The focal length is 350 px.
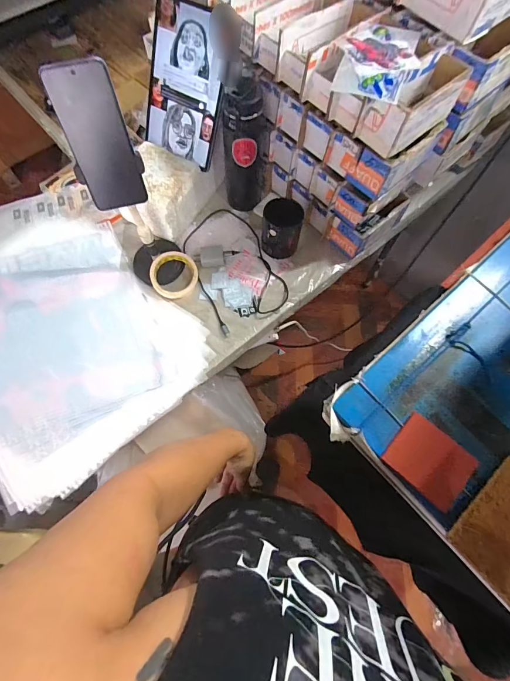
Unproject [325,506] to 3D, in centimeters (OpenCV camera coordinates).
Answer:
(27.0, 63.6, 134.1)

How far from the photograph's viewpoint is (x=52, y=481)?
59.5 centimetres

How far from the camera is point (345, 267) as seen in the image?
777 mm

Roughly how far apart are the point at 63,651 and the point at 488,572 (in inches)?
16.49

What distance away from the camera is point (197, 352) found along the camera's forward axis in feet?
2.228

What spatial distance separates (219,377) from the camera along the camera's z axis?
1.102 m

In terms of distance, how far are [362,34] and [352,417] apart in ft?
1.874

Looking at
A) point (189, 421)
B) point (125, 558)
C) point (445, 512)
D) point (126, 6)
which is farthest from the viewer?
point (126, 6)

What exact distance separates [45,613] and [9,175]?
2329mm

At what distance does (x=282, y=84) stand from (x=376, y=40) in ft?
0.517

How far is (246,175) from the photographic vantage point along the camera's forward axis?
2.403 ft

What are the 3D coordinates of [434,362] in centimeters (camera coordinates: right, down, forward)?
(24.8, 3.0, 48.5)

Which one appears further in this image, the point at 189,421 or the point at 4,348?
the point at 189,421

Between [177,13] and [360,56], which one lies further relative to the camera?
[177,13]

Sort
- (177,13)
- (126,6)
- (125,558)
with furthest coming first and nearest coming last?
1. (126,6)
2. (177,13)
3. (125,558)

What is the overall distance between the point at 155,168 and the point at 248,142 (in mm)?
203

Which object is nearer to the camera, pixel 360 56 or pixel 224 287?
pixel 360 56

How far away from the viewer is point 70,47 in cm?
112.7

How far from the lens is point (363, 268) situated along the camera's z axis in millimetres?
1567

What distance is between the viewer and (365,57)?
1.672 feet

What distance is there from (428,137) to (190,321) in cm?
52.7

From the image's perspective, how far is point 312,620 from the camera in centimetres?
23.3

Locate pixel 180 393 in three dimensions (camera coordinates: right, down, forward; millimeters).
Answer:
(-138, 98, 646)
